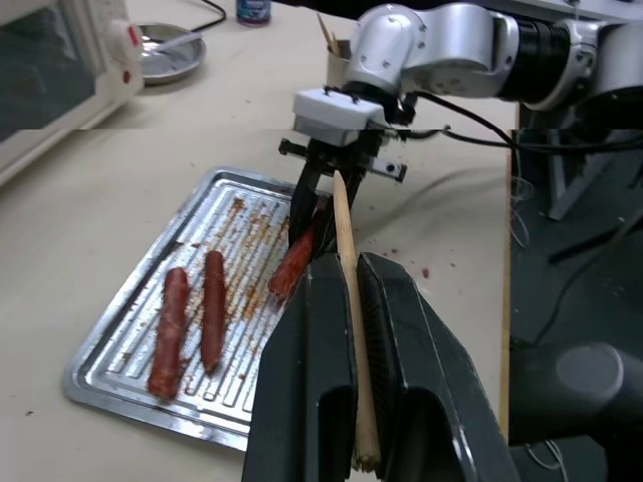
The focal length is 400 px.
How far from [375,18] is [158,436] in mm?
334

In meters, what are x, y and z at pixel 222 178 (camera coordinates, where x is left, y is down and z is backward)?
(0.095, -0.063, -0.390)

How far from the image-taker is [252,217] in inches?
14.06

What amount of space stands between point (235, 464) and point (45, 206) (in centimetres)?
27.6

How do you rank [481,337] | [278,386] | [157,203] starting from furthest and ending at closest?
[157,203] > [481,337] > [278,386]

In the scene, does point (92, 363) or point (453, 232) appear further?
point (453, 232)

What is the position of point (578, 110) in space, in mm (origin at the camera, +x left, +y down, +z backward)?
(-213, -108, -321)

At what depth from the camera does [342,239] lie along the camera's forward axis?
4.47 inches

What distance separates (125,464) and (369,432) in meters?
0.212

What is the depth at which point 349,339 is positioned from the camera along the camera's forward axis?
0.066m

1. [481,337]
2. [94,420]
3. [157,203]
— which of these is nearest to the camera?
[94,420]

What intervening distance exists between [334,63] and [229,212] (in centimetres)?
19.9

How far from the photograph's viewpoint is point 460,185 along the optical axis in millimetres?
432

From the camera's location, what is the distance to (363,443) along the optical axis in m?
0.066

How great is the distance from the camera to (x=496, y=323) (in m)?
0.318

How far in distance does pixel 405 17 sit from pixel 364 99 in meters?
0.073

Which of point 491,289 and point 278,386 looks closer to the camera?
point 278,386

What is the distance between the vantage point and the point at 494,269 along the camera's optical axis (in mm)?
356

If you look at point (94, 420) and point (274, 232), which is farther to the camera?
point (274, 232)

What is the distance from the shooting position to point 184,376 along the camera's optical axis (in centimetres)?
25.2

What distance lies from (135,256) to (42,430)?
13.3cm

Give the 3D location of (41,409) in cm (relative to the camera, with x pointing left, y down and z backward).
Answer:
(16.5, 10.0, -23.3)

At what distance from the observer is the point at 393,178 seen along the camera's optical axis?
0.328 m
